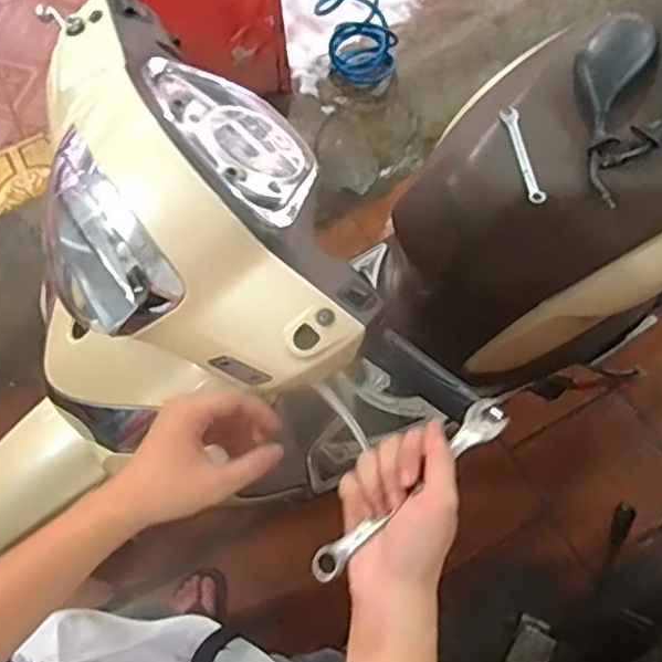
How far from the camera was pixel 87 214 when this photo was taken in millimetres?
593

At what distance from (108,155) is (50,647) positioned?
1.363ft

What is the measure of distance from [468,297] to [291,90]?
1.037m

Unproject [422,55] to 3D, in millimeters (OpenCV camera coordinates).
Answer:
(256, -769, 1860)

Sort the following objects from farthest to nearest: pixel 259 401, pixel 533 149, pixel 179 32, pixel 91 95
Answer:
1. pixel 179 32
2. pixel 533 149
3. pixel 91 95
4. pixel 259 401

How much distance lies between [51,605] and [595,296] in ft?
2.690

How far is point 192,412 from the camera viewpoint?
499 millimetres

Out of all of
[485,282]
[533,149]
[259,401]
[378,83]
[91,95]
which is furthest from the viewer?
[378,83]

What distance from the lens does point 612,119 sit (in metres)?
0.885

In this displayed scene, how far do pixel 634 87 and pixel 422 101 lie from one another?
3.286ft

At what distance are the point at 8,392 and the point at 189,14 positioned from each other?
98.2 cm

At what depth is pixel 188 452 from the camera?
49.7 centimetres

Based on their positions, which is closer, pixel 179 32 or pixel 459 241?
pixel 459 241

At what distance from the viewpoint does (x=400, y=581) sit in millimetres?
445

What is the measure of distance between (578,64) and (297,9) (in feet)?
4.839

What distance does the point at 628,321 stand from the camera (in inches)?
43.65

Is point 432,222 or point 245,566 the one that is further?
point 245,566

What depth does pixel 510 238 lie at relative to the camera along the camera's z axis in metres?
0.925

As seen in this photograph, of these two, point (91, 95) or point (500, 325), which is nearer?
point (91, 95)

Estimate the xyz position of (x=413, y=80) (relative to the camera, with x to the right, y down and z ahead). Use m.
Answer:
(0.229, -0.693, 1.839)

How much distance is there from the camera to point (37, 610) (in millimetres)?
465

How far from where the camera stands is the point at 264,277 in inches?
20.89

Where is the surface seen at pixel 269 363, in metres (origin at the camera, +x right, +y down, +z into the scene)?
(-0.050, 0.026, 0.540)
